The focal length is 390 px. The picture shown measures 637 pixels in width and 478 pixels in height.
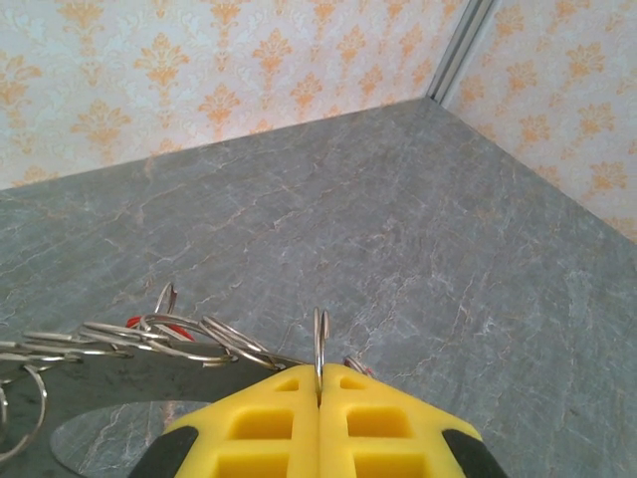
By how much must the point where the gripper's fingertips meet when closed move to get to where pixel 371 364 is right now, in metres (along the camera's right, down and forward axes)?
(0.049, 0.074, 0.247)

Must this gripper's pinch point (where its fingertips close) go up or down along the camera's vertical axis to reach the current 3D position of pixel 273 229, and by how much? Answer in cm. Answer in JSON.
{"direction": "up", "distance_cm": 4.6}

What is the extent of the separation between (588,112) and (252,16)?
0.548m

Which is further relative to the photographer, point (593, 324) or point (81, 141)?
point (593, 324)

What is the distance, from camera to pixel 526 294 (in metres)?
0.448

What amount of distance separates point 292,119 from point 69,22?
31.3 centimetres

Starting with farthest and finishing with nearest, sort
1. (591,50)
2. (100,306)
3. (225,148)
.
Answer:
1. (591,50)
2. (225,148)
3. (100,306)

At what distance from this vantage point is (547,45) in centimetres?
63.6

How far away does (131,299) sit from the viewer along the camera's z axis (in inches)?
12.91

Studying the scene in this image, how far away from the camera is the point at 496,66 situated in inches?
27.82

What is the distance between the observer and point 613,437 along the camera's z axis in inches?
13.75

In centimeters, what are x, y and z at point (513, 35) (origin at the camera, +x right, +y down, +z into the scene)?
(34.5, -35.3, 67.0)

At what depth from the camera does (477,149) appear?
0.657 meters

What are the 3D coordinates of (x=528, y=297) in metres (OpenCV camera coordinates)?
(0.245, 0.066, 0.445)

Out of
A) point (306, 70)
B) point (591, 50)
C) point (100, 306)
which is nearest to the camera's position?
point (100, 306)

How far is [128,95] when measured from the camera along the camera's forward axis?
0.408m

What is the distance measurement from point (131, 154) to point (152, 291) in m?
0.201

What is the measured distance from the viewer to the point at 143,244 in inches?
14.51

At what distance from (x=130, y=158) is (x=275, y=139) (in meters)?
0.184

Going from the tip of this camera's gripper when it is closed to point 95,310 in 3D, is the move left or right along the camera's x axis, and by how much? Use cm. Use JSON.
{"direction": "left", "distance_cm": 17.8}

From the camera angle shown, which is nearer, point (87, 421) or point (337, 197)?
point (87, 421)

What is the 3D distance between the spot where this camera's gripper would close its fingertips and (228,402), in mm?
27

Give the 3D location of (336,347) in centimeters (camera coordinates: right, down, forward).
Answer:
(2.0, 9.4, 34.4)

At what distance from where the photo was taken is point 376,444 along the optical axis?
0.197 feet

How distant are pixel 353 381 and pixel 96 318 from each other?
0.293m

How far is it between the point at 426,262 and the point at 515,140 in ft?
1.413
